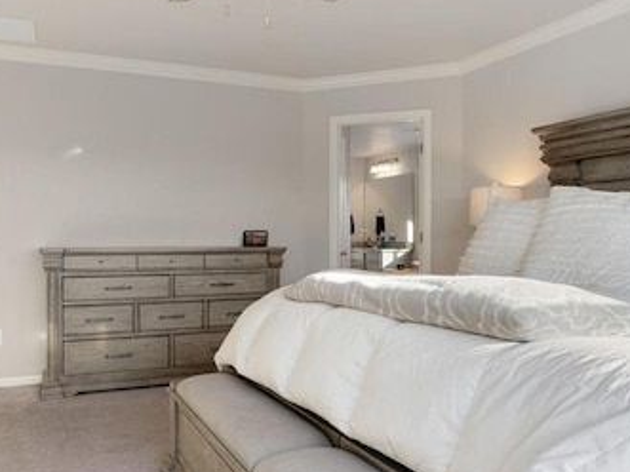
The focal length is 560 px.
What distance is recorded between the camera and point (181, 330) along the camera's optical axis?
155 inches

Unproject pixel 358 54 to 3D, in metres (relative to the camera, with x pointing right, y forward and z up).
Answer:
(0.30, 4.18, 1.31)

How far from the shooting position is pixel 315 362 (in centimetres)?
174

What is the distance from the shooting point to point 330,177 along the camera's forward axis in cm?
489

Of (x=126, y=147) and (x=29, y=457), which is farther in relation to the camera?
(x=126, y=147)

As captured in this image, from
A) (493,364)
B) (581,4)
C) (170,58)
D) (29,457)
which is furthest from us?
(170,58)

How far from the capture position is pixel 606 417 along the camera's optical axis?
3.13 feet

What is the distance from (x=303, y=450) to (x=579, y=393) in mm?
790

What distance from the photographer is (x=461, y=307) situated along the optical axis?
144 cm

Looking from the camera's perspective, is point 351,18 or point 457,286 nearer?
point 457,286

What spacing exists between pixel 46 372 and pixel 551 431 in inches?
134

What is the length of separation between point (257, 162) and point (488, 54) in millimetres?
1916

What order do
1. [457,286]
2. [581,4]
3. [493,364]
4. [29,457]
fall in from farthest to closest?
[581,4] → [29,457] → [457,286] → [493,364]

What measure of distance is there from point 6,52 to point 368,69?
8.78ft

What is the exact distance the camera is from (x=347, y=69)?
14.9 feet

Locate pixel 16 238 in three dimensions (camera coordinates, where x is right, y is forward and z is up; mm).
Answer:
(-2150, 3841, -21)

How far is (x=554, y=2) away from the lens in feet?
11.1

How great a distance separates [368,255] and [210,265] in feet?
14.0

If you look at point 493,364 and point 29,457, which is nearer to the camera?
point 493,364

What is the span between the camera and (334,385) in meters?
1.61

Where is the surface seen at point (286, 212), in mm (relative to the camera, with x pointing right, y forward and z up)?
(-265, 4863, 200)

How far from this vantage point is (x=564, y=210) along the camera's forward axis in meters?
2.72

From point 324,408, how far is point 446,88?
11.6ft
